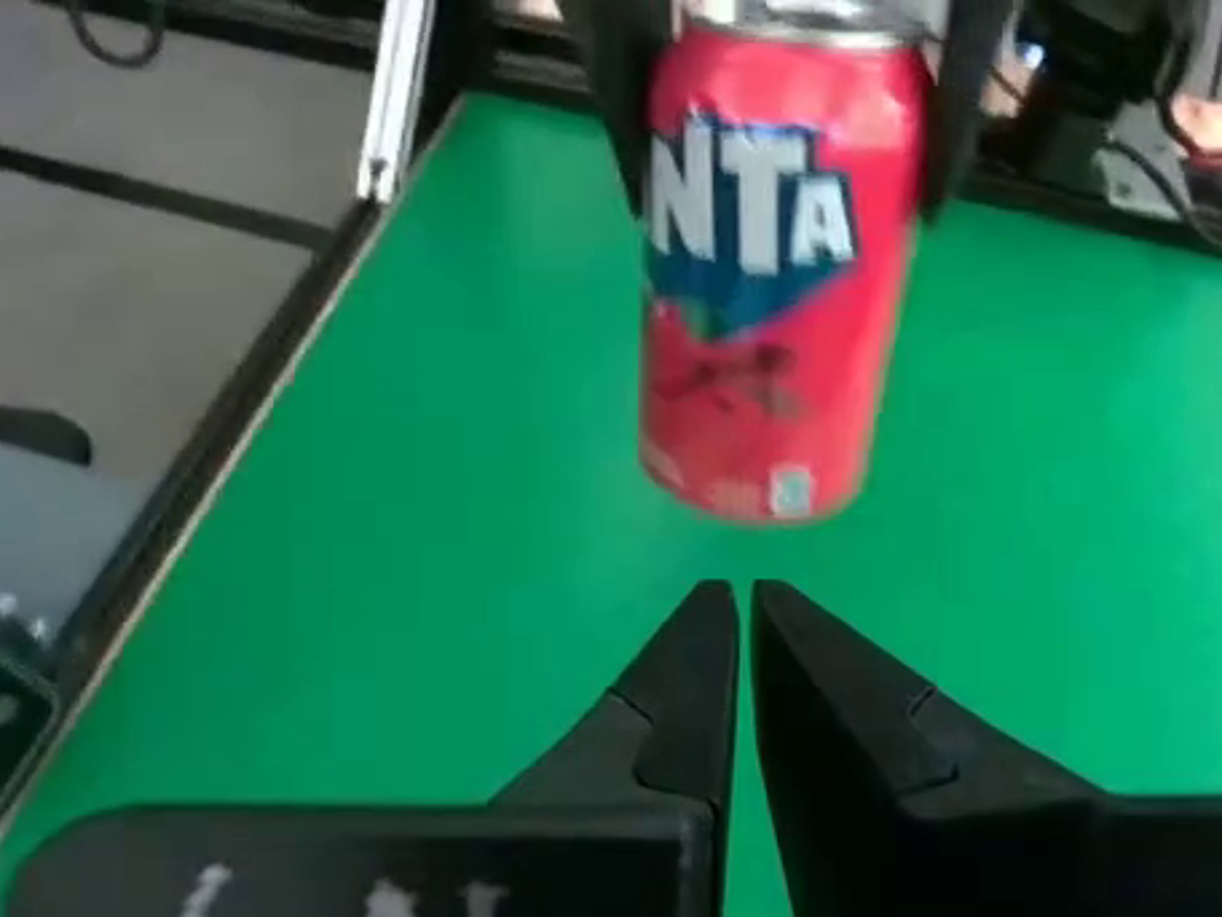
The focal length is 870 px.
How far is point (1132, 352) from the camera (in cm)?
46.4
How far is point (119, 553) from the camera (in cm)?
33.5
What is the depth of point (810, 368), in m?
0.203
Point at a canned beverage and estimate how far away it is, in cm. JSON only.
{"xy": [791, 84], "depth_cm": 17.0}
